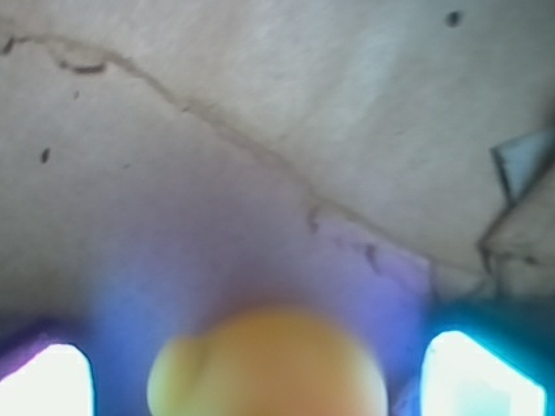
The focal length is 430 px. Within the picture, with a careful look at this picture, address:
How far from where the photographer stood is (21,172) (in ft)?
0.196

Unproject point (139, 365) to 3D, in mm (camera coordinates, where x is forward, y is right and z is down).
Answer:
(64, -21, 24)

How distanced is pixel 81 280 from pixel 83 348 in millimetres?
11

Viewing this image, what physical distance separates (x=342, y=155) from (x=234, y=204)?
0.017 meters

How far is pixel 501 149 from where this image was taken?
6.6 centimetres

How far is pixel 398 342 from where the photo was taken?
0.067 m

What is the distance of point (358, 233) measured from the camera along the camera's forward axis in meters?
0.065

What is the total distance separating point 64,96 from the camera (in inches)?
2.35

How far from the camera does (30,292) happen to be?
0.061 m

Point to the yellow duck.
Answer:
(268, 402)

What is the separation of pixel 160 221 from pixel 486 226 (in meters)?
0.049

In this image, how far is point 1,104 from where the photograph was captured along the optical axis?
59mm

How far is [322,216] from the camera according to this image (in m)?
0.065

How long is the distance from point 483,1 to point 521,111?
1.7 centimetres

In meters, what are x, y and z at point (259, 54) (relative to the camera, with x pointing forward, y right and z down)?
(0.062, -0.002, -0.022)
